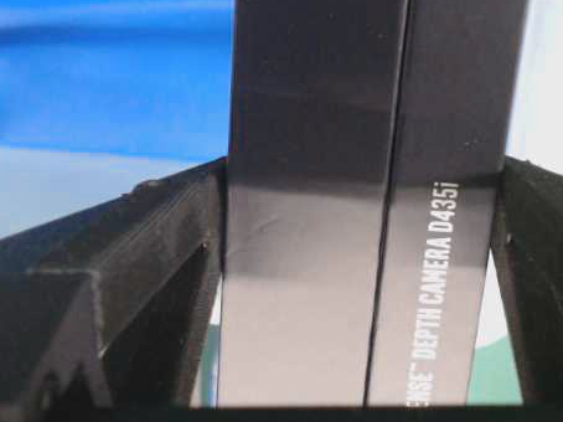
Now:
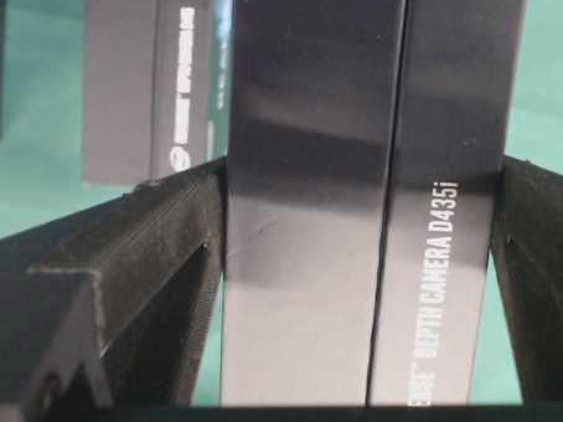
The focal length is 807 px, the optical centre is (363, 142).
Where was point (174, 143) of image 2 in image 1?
out of view
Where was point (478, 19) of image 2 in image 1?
moved
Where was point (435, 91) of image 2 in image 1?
moved
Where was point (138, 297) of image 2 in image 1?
on the gripper
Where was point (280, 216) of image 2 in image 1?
moved
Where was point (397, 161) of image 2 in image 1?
moved
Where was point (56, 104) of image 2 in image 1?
out of view
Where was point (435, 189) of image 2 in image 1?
moved
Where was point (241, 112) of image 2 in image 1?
moved
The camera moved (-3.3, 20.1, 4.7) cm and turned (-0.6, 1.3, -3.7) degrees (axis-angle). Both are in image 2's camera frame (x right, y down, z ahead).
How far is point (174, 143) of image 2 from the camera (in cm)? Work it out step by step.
In image 1: out of view, so can't triangulate
Depth ≈ 36.0 cm
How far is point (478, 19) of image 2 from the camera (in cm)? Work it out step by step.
In image 1: it moved, so can't triangulate
Depth ≈ 13.8 cm
